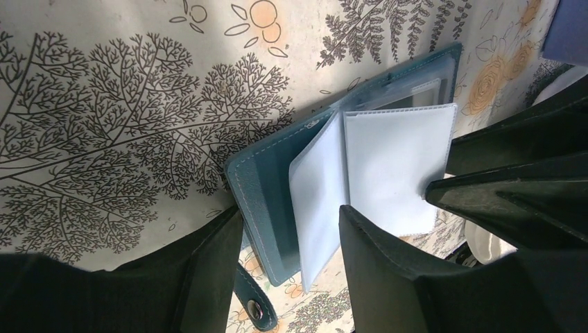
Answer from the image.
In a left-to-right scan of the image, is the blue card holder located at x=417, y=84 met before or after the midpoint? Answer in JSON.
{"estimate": "after"}
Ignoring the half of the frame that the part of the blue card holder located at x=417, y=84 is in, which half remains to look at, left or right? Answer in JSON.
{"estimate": "left"}
